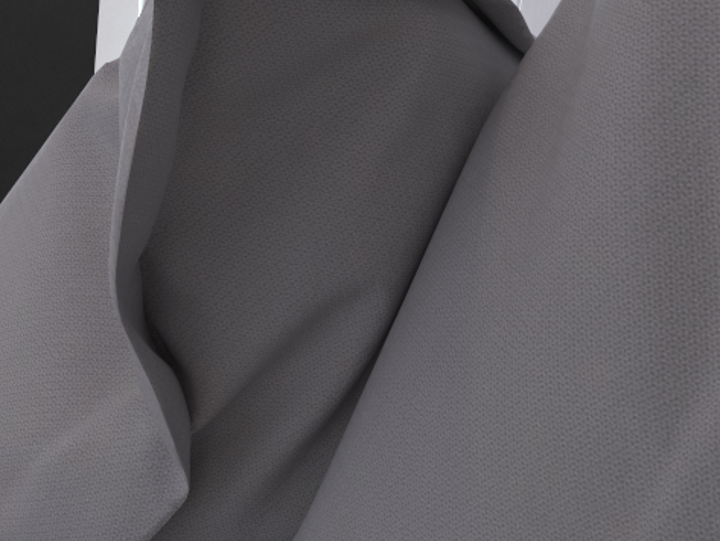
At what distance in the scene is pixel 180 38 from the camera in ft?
1.69

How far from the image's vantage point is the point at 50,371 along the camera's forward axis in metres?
0.67

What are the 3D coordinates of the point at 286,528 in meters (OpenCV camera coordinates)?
(-0.04, 0.13, 0.67)

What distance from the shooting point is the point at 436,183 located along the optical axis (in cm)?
63

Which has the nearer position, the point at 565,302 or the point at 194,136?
the point at 565,302

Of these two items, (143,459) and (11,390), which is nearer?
(143,459)

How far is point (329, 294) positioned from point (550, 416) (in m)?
0.15

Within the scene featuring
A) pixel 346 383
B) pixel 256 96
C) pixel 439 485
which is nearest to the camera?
pixel 439 485

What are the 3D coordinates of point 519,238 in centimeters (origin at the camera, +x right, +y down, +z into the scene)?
(7, -1, 55)

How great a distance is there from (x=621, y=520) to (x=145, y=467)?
241 mm

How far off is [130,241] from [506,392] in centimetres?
17

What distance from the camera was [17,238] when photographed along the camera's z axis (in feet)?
2.39

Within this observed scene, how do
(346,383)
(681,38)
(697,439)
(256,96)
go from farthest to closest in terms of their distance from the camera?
(346,383)
(256,96)
(681,38)
(697,439)

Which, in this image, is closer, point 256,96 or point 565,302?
point 565,302

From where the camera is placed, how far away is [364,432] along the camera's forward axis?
0.60 meters

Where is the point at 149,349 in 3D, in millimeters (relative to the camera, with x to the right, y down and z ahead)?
(-92, 35, 594)

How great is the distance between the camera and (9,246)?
73 centimetres

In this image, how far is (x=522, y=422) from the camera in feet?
1.71

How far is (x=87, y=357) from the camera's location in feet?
2.21

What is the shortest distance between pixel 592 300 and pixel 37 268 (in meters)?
0.32

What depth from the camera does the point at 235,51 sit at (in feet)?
1.88

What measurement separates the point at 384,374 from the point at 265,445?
0.08 meters

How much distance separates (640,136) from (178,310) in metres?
0.23
